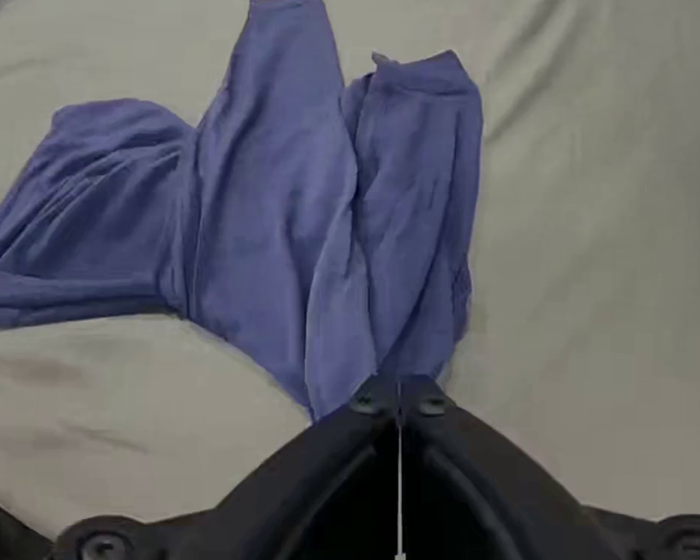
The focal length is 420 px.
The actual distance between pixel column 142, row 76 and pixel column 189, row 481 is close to 42.3 cm.
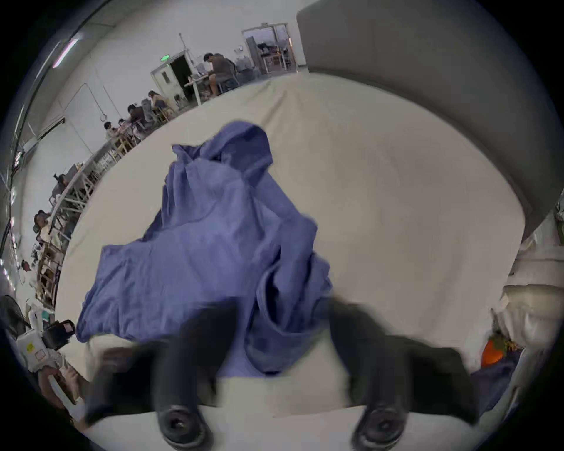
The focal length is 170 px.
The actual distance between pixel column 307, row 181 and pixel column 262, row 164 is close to 8.3 cm.
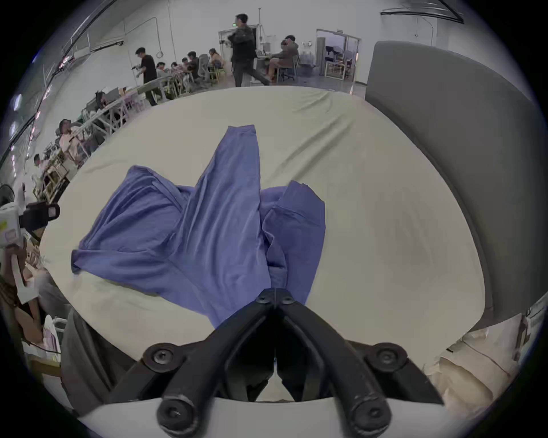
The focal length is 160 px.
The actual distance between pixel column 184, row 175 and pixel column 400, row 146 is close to 72.1 cm.
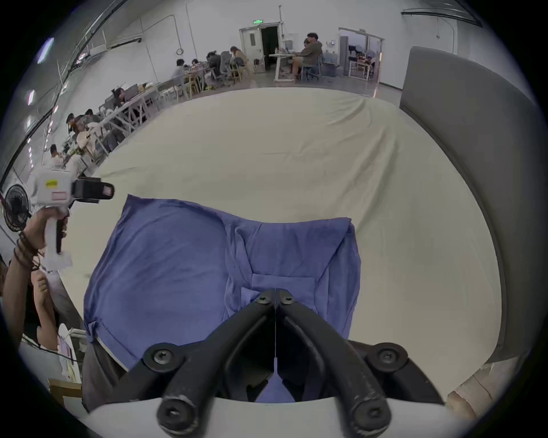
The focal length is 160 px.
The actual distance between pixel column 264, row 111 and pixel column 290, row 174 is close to 42.8 cm.
